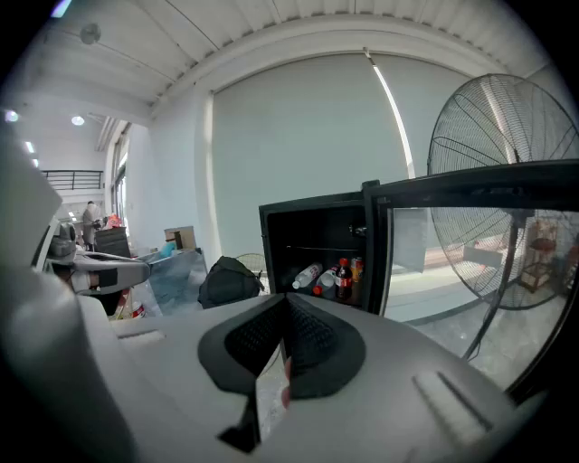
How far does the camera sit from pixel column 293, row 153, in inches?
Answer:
41.2 inches
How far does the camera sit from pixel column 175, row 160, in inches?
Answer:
45.7 inches
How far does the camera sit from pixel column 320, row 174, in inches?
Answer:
40.1 inches
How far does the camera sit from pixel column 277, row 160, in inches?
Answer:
43.0 inches
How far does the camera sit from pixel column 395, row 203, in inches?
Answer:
8.5 inches
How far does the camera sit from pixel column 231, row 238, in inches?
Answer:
53.0 inches
